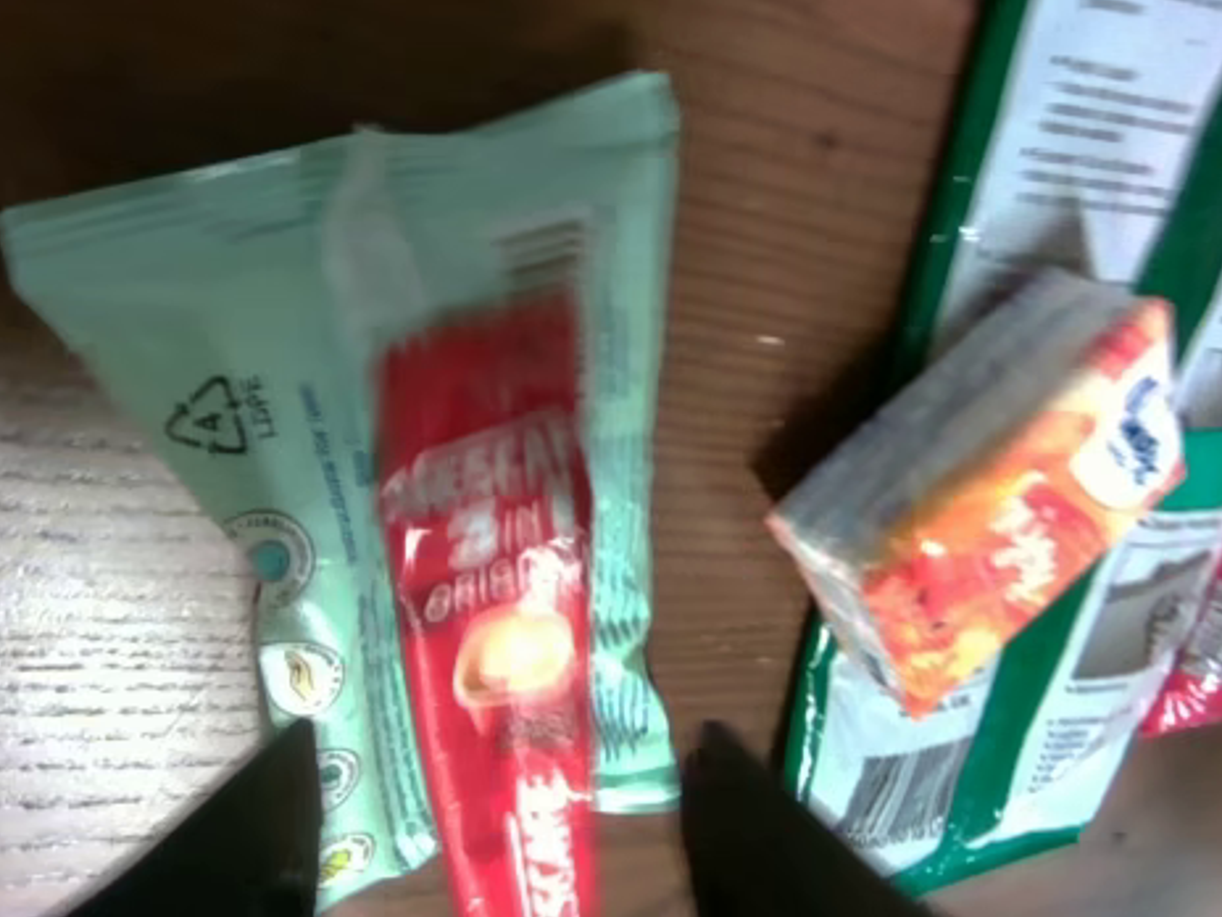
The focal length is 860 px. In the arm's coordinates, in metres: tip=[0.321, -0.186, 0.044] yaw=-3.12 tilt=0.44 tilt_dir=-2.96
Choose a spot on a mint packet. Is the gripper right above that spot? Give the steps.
Mint packet: pixel (164, 264)
Spot straight below the gripper: (413, 652)
Offset right in the picture ~ -0.025 m
Offset up in the picture ~ 0.052 m
Picture right, in the arm's axes = (cos(yaw), sin(yaw)) = (cos(-3.12), sin(-3.12)) = (-1.000, -0.022)
Picture up, in the arm's axes = (-sin(yaw), cos(yaw)) = (0.022, -1.000)
Move = offset right * picture right + offset up * picture up = -0.025 * (-1.000, -0.022) + 0.052 * (0.022, -1.000) = (0.026, -0.051) m
New position = tip + move = (0.321, -0.186) + (0.026, -0.051) = (0.347, -0.237) m
Length of the move = sqrt(0.026**2 + (-0.051)**2) = 0.057 m
Lined up (within 0.02 m)? 0.057 >= 0.02, so no
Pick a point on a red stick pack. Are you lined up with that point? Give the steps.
Red stick pack: pixel (480, 454)
Spot straight below the gripper: (413, 652)
Offset right in the picture ~ 0.011 m
Offset up in the picture ~ 0.027 m
Picture right, in the arm's axes = (cos(yaw), sin(yaw)) = (cos(-3.12), sin(-3.12)) = (-1.000, -0.022)
Picture up, in the arm's axes = (-sin(yaw), cos(yaw)) = (0.022, -1.000)
Move = offset right * picture right + offset up * picture up = 0.011 * (-1.000, -0.022) + 0.027 * (0.022, -1.000) = (-0.010, -0.027) m
New position = tip + move = (0.321, -0.186) + (-0.010, -0.027) = (0.311, -0.213) m
Length of the move = sqrt((-0.010)**2 + (-0.027)**2) = 0.029 m
Lined up (within 0.02 m)? 0.029 >= 0.02, so no
